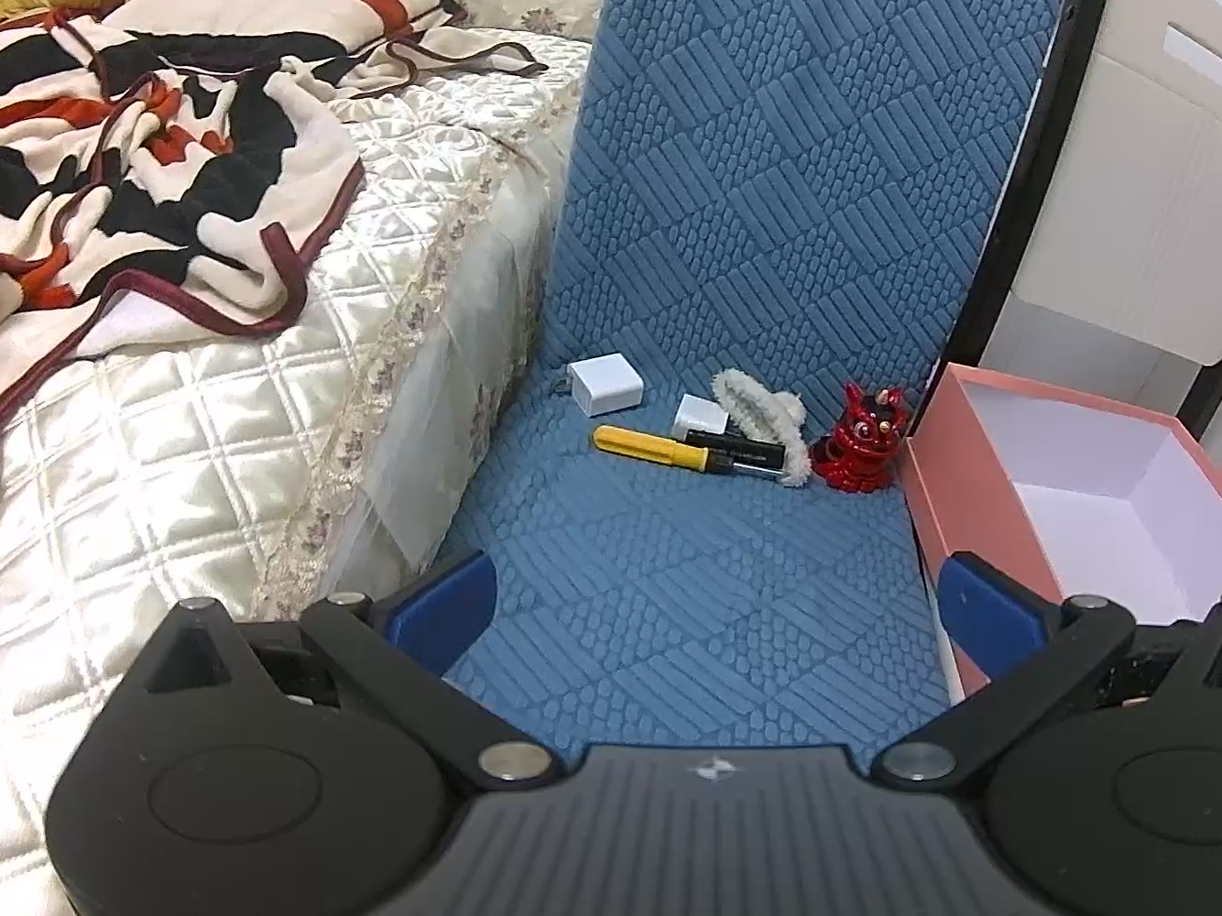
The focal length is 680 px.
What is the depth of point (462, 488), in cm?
47.5
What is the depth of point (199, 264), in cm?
30.9
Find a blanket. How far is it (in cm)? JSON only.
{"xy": [198, 76], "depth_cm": 66.0}
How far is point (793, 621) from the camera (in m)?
0.476
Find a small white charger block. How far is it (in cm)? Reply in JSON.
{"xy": [605, 382], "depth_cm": 62.2}
